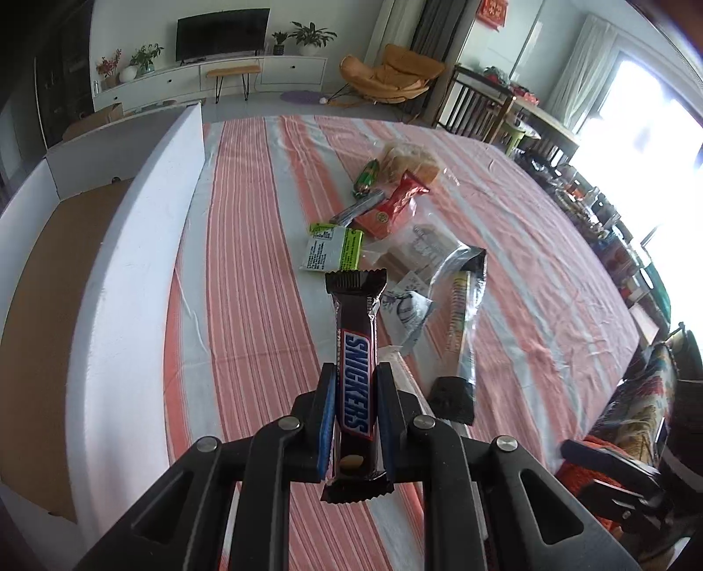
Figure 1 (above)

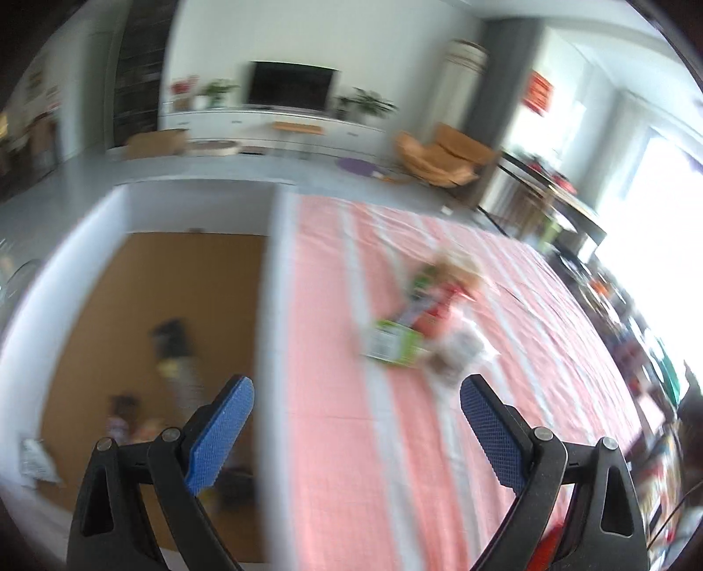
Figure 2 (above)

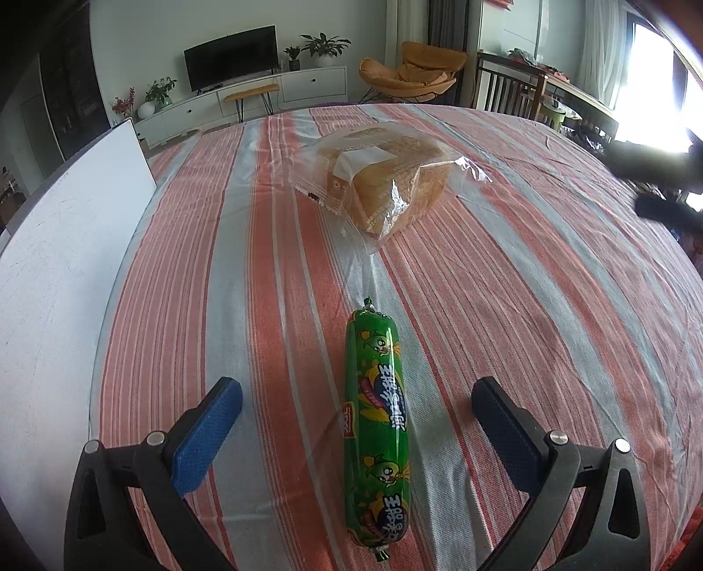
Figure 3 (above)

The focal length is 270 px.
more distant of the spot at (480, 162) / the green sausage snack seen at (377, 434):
spot at (480, 162)
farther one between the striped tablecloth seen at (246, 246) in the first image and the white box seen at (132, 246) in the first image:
striped tablecloth
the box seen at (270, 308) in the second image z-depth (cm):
33.3
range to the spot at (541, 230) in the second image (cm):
181.3
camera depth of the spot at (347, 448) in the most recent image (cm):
8.6
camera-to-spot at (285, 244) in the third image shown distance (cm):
17.0
